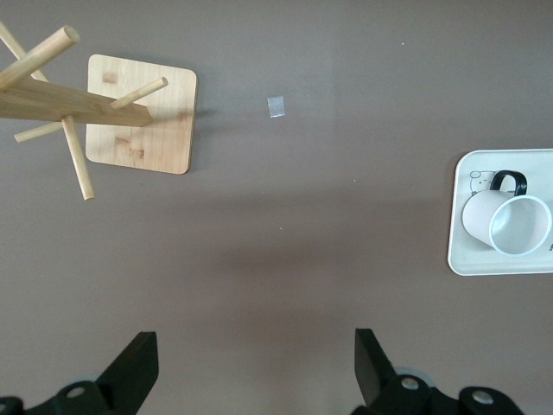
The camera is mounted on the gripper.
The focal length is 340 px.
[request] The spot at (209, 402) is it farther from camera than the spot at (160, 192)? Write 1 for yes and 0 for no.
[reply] 1
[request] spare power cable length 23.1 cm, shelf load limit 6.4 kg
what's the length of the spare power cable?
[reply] 23.1 cm
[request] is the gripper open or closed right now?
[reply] Open
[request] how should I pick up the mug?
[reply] Gently, by the handle or rim
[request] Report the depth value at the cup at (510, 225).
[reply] About 57.8 cm from the camera.
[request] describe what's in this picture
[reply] A white mug with a black handle sits on a white tray at right, a wooden peg stand is at upper left, and two black gripper fingers show at the bottom over a grey-brown surface.
